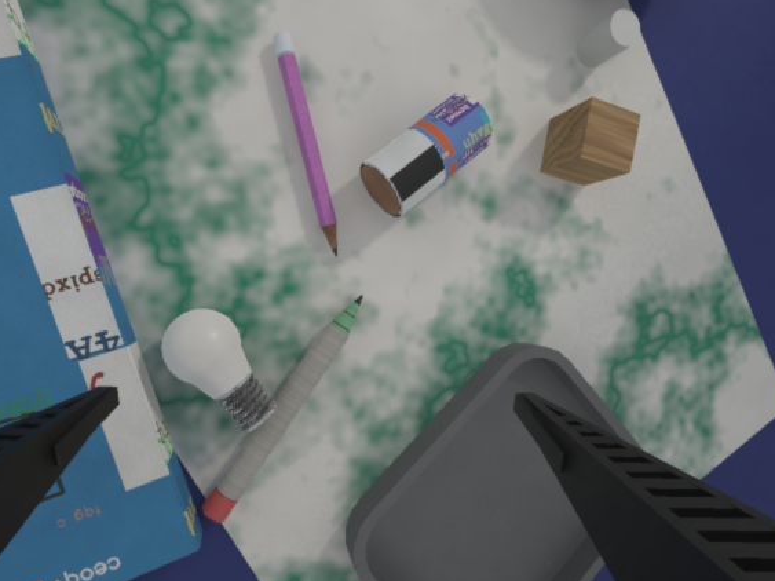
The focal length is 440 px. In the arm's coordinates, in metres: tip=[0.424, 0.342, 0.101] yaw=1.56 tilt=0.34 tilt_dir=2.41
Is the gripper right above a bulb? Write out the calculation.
Bulb: pixel (216, 365)
Where the gripper would land: (289, 359)
Gap right in the picture ≈ -0.028 m
Gap up in the picture ≈ 0.003 m
Picture right, in the arm's axes = (cos(yaw), sin(yaw)) = (cos(1.56), sin(1.56)) = (0.011, 1.000)
Picture up, in the arm's axes = (-sin(yaw), cos(yaw)) = (-1.000, 0.011)
Move = gap right × picture right + gap up × picture up = -0.028 × (0.011, 1.000) + 0.003 × (-1.000, 0.011) = (-0.003, -0.028) m
Goal = tip + move = (0.424, 0.342) + (-0.003, -0.028) = (0.421, 0.314) m
Distance to move = √((-0.003)² + (-0.028)²) = 0.028 m
Lined up (within 0.02 m)? 0.028 ≥ 0.02, so no
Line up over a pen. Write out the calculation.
Pen: pixel (281, 417)
Where the gripper would land: (289, 359)
Gap right in the picture ≈ -0.005 m
Gap up in the picture ≈ -0.021 m
Picture right, in the arm's axes = (cos(yaw), sin(yaw)) = (cos(1.56), sin(1.56)) = (0.011, 1.000)
Picture up, in the arm's axes = (-sin(yaw), cos(yaw)) = (-1.000, 0.011)
Move = gap right × picture right + gap up × picture up = -0.005 × (0.011, 1.000) + (-0.021) × (-1.000, 0.011) = (0.021, -0.005) m
Goal = tip + move = (0.424, 0.342) + (0.021, -0.005) = (0.445, 0.337) m
Distance to move = √(0.021² + (-0.005)²) = 0.022 m
Already lined up (within 0.02 m)? 0.022 ≥ 0.02, so no
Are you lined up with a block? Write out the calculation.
Block: pixel (591, 142)
Where the gripper would land: (289, 359)
Gap right in the picture ≈ 0.122 m
Gap up in the picture ≈ 0.093 m
Picture right, in the arm's axes = (cos(yaw), sin(yaw)) = (cos(1.56), sin(1.56)) = (0.011, 1.000)
Picture up, in the arm's axes = (-sin(yaw), cos(yaw)) = (-1.000, 0.011)
Move = gap right × picture right + gap up × picture up = 0.122 × (0.011, 1.000) + 0.093 × (-1.000, 0.011) = (-0.092, 0.123) m
Goal = tip + move = (0.424, 0.342) + (-0.092, 0.123) = (0.332, 0.465) m
Distance to move = √((-0.092)² + 0.123²) = 0.154 m
Lined up (within 0.02 m)? 0.154 ≥ 0.02, so no
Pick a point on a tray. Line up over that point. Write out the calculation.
Tray: pixel (482, 499)
Where the gripper would land: (289, 359)
Gap right in the picture ≈ 0.090 m
Gap up in the picture ≈ -0.066 m
Picture right, in the arm's axes = (cos(yaw), sin(yaw)) = (cos(1.56), sin(1.56)) = (0.011, 1.000)
Picture up, in the arm's axes = (-sin(yaw), cos(yaw)) = (-1.000, 0.011)
Move = gap right × picture right + gap up × picture up = 0.090 × (0.011, 1.000) + (-0.066) × (-1.000, 0.011) = (0.067, 0.089) m
Goal = tip + move = (0.424, 0.342) + (0.067, 0.089) = (0.491, 0.431) m
Distance to move = √(0.067² + 0.089²) = 0.111 m
Already lined up (within 0.02 m)? 0.111 ≥ 0.02, so no
